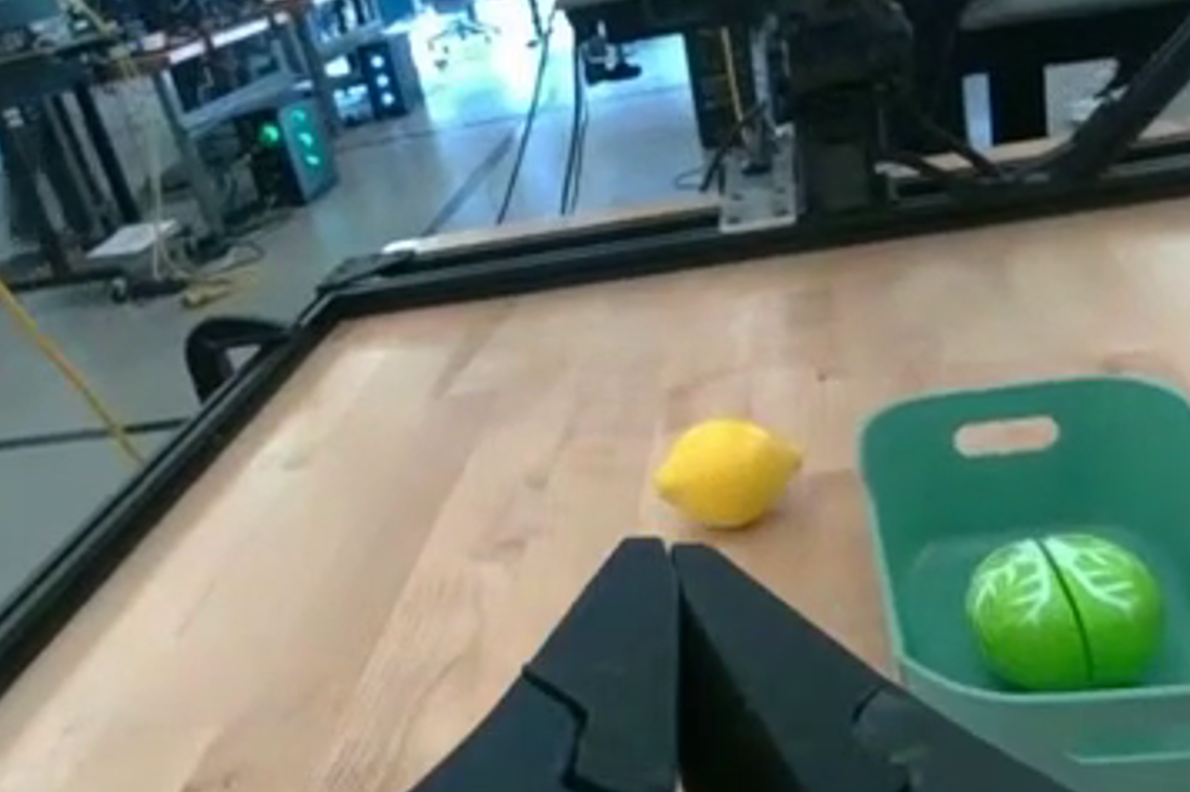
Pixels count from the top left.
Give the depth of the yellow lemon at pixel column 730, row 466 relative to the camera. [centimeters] Approximately 41.6 cm
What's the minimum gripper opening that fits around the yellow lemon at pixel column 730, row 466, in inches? Approximately 1.7 in
